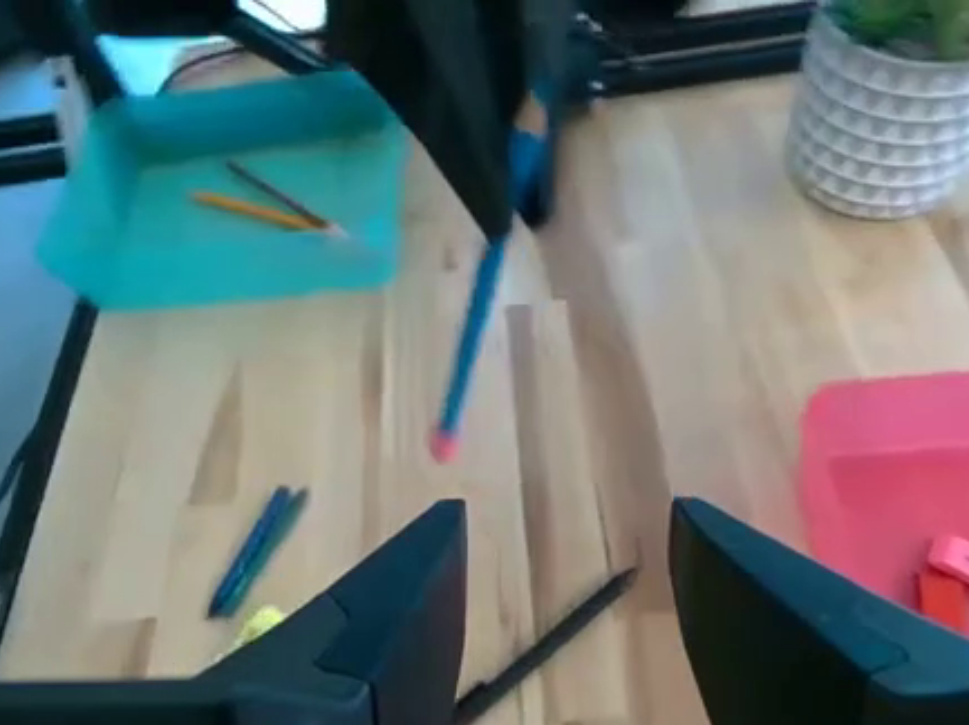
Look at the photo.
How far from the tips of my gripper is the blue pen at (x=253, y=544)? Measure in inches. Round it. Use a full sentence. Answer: The blue pen at (x=253, y=544) lies roughly 15 inches from the fingertips.
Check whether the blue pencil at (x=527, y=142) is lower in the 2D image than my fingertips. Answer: No.
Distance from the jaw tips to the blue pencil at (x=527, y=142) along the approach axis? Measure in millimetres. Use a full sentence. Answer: Measured along the approach axis, the fingertips are short of the blue pencil at (x=527, y=142) by 105 millimetres.
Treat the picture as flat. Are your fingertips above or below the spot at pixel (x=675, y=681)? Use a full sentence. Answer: In the picture, the fingertips are above the spot at pixel (x=675, y=681).
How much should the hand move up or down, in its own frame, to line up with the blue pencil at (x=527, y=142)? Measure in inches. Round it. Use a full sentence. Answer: The gripper's vertical error to the blue pencil at (x=527, y=142), expressed in its own frame, is 2 inches up.
